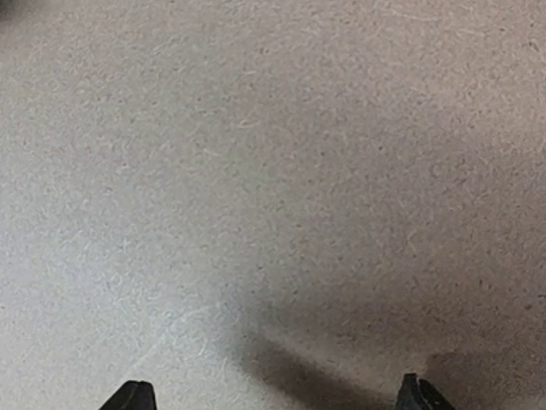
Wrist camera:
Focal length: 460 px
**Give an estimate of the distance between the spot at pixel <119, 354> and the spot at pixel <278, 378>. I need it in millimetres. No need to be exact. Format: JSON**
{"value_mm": 57}

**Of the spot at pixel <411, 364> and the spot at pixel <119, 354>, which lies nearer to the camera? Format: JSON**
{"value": "spot at pixel <411, 364>"}

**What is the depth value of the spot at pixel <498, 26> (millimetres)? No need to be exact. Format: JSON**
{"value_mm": 91}

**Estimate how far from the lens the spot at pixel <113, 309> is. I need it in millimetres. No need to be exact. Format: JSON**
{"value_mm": 141}

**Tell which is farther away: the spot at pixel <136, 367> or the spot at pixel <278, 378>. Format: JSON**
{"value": "spot at pixel <136, 367>"}

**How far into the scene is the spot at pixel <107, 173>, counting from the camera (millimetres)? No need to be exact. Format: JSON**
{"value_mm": 143}

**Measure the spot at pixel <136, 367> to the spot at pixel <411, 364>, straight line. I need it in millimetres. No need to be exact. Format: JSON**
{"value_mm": 85}

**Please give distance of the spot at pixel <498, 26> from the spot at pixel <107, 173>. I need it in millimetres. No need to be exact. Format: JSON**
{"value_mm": 121}

